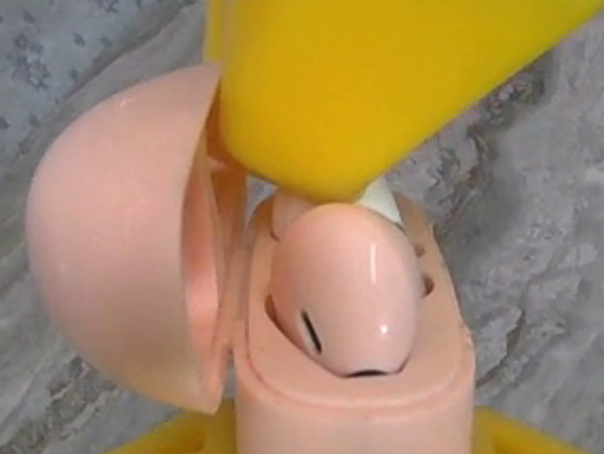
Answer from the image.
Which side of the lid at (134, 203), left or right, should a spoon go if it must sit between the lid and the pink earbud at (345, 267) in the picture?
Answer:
right
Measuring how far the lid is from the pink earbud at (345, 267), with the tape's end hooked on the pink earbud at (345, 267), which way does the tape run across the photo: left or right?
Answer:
left
